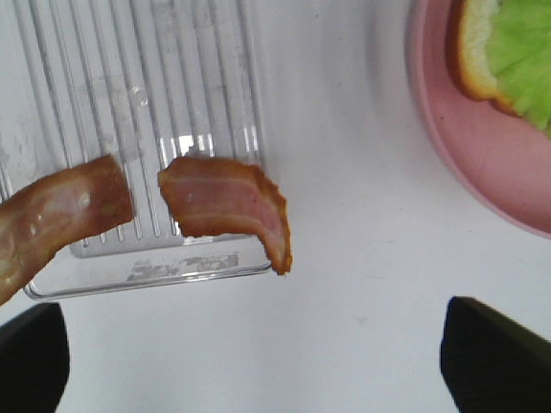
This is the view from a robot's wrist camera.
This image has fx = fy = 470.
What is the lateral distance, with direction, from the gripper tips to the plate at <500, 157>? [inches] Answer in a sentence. The sideways correction needed to align the end effector with the plate at <500, 157> is 5.7 inches right.
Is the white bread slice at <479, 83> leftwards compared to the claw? Nope.
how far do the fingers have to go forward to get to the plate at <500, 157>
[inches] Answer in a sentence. For the fingertips to be even with the plate at <500, 157>, the arm must advance 6.5 inches.
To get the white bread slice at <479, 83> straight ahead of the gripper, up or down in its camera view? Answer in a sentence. For the jaws to point directly at the white bread slice at <479, 83>, the camera frame direction is up.
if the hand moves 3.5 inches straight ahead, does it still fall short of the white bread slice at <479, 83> Yep.
